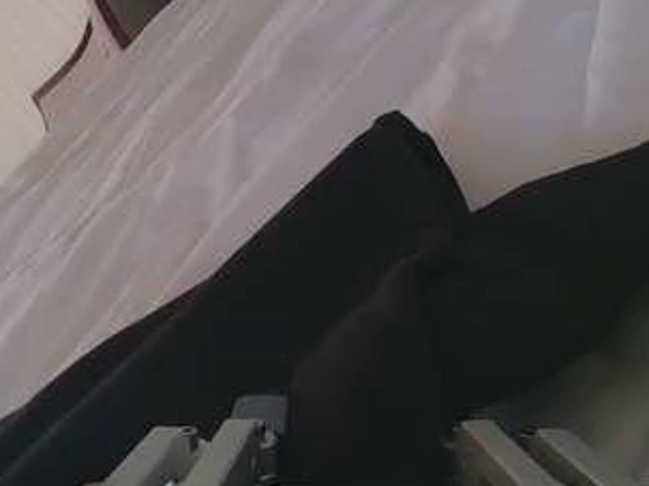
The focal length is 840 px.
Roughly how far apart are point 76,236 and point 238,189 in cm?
18.7

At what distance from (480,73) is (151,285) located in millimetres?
205

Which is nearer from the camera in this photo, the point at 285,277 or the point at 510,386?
the point at 510,386

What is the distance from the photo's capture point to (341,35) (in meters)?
0.548

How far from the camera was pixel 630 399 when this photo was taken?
17.7 centimetres

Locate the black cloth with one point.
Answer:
[487, 283]

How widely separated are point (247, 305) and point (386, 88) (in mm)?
179

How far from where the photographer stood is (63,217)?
725 mm

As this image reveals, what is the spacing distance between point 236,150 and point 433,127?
195mm

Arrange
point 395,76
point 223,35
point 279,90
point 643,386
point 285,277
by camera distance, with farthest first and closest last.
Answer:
point 223,35, point 279,90, point 395,76, point 285,277, point 643,386

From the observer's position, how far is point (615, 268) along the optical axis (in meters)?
0.192

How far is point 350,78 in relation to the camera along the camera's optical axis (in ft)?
1.496

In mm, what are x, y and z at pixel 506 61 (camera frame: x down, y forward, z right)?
(-73, 335, 73)

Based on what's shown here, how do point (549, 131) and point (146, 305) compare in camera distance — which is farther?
point (146, 305)

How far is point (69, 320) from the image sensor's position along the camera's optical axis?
482mm

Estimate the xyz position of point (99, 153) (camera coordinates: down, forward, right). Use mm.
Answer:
(-89, 818, -221)

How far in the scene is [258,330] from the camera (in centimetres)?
26.1

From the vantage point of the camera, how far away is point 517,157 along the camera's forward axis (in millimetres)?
281
